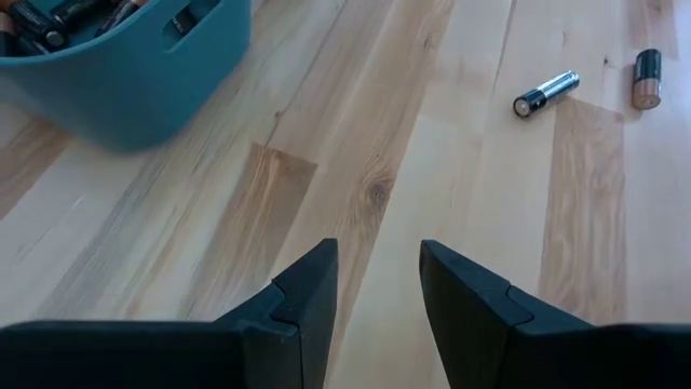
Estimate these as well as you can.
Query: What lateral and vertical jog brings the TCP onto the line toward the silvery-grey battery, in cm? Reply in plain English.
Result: Needs 10.6 centimeters to the right and 3.8 centimeters up to point at the silvery-grey battery.
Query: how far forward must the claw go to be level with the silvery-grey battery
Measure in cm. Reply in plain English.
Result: 13.0 centimeters from the fingertips.
